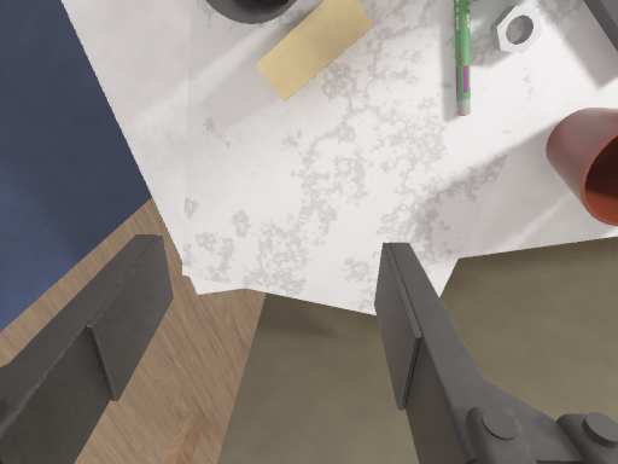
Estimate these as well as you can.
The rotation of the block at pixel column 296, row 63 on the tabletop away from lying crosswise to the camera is 39°.
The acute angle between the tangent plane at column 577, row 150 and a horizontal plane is 81°.
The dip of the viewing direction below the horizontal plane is 61°.
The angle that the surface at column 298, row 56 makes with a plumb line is 90°.
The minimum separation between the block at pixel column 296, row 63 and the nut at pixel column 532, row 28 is 4.0 in.
